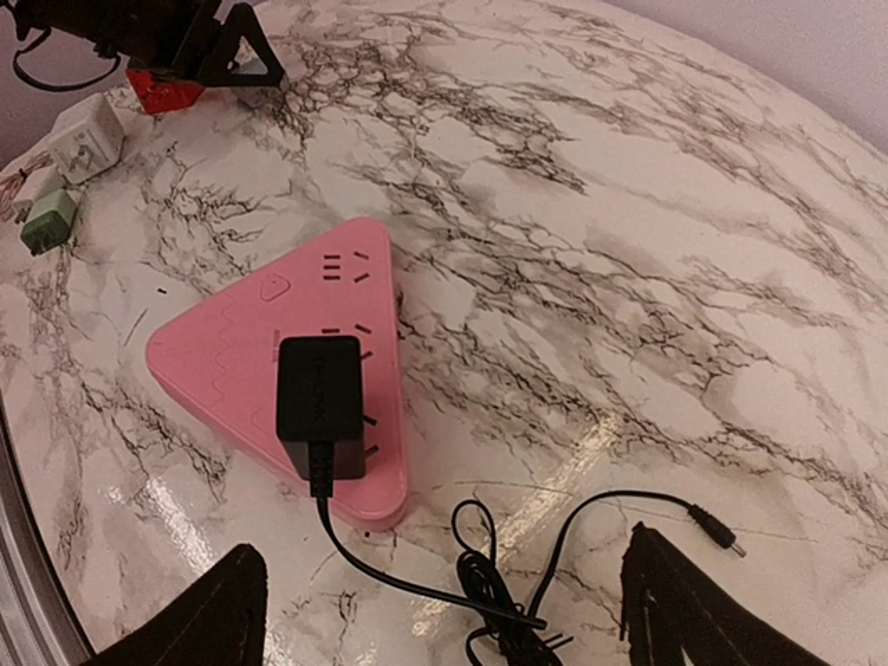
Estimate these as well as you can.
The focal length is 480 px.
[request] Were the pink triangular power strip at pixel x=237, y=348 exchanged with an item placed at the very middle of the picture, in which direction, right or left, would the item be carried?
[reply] left
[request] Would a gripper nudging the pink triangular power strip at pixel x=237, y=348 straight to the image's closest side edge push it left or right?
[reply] left
